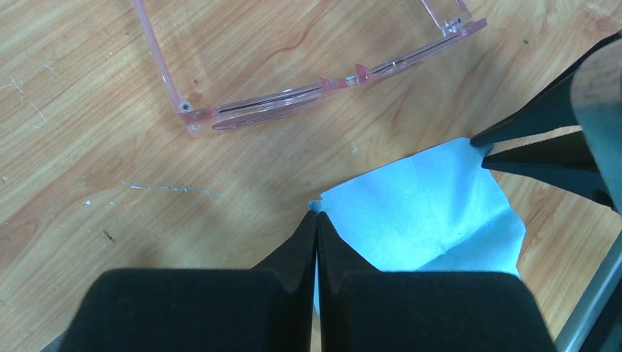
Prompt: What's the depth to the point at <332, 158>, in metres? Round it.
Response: 0.17 metres.

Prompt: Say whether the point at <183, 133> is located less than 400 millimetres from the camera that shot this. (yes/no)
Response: Yes.

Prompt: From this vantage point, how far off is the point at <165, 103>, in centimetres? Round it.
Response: 15 centimetres.

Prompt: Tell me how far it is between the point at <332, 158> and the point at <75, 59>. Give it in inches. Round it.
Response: 5 inches.

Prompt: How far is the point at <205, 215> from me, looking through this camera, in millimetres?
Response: 149 millimetres.

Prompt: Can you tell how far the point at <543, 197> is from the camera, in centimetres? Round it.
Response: 21 centimetres.

